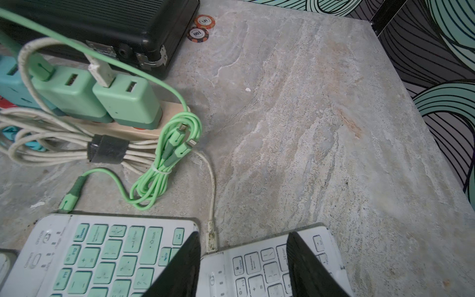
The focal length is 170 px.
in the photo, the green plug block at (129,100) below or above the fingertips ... above
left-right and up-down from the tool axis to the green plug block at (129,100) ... 10.2 centimetres to the left, 5.6 centimetres up
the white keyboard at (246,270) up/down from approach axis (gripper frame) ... 8.9 centimetres down
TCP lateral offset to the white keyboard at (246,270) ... 0.4 centimetres to the right
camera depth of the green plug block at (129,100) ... 14.9 centimetres
